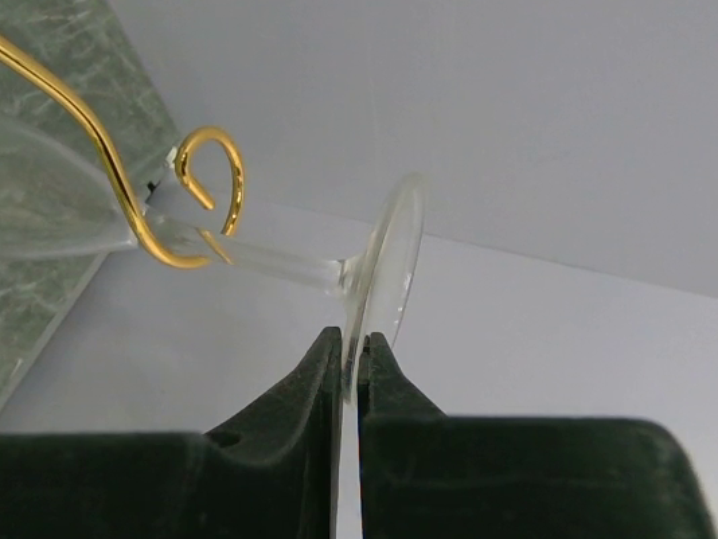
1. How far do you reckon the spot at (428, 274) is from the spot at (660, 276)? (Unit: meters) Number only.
0.205
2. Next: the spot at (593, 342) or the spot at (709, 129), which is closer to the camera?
spot at (709, 129)
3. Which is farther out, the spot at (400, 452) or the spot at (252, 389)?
spot at (252, 389)
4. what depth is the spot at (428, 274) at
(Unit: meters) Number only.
0.501
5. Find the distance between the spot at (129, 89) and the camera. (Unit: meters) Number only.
0.487
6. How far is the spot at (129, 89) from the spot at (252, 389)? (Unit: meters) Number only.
0.294
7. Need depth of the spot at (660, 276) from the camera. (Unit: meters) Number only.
0.453
